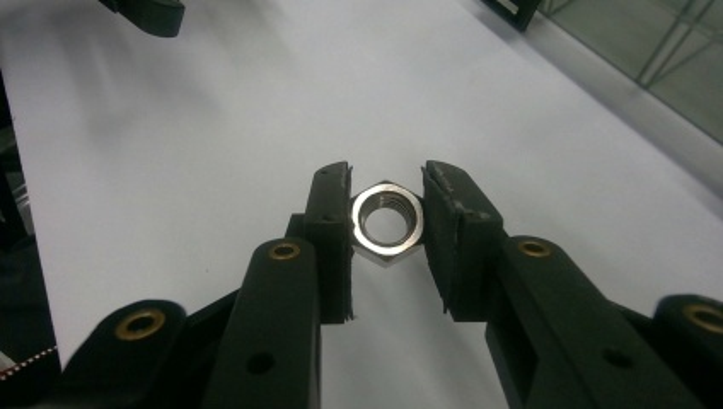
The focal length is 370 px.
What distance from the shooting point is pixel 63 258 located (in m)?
0.165

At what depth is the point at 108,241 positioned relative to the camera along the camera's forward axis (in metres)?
0.163

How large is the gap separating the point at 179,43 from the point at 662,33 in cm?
21.5

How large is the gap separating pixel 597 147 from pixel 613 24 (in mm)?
42

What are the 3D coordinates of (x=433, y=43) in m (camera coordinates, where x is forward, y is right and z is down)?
(0.164, 0.032, -0.071)

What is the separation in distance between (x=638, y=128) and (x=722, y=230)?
4.1 cm

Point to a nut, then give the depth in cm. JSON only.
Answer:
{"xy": [387, 222], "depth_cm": 12.8}

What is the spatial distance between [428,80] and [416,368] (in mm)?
112

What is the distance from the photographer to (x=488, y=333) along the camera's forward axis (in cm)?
8.0

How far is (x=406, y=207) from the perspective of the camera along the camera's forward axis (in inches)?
3.80

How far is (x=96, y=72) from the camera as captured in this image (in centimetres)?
20.9

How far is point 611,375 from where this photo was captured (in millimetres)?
47

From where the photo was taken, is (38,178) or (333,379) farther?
(38,178)

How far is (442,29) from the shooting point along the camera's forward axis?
0.166m

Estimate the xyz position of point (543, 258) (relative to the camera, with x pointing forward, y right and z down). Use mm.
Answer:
(71, 35, 10)

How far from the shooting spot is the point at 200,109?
180 mm

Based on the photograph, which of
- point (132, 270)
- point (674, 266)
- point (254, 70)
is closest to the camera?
point (674, 266)

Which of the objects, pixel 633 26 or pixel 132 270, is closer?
pixel 633 26
